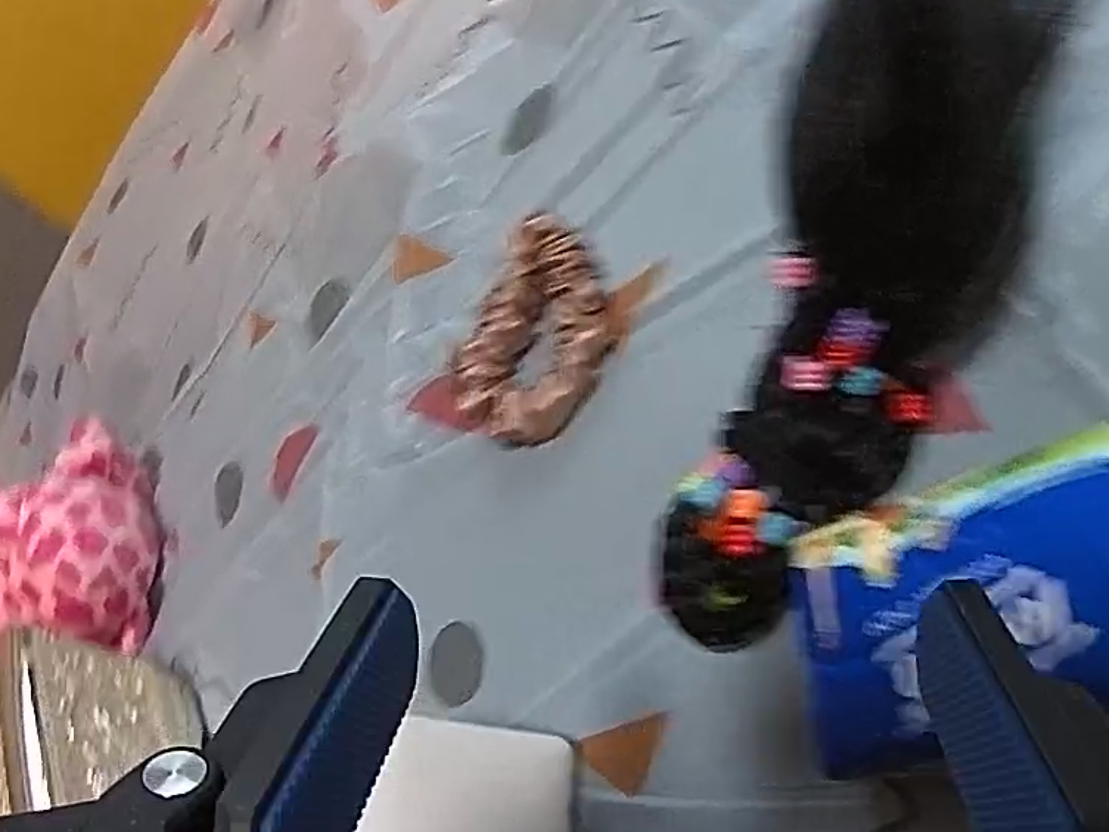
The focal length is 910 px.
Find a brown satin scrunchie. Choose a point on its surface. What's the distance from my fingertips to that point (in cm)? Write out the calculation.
Where the fingertips would meet: at (673, 595), depth ≈ 12.9 cm
Brown satin scrunchie: at (549, 283), depth ≈ 29.4 cm
Ahead = object depth − fingertip depth = 29.4 − 12.9 = 16.5 cm
Right of the fingertips ≈ -3.9 cm
Down from the fingertips ≈ -5.7 cm
Distance = √(ahead² + right² + down²) = √(16.5² + (-3.9)² + (-5.7)²) = 17.9 cm
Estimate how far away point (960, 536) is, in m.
0.164
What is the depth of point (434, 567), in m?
0.294
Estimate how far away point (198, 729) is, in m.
0.330
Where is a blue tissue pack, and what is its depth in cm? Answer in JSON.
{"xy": [1049, 530], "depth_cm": 15.3}
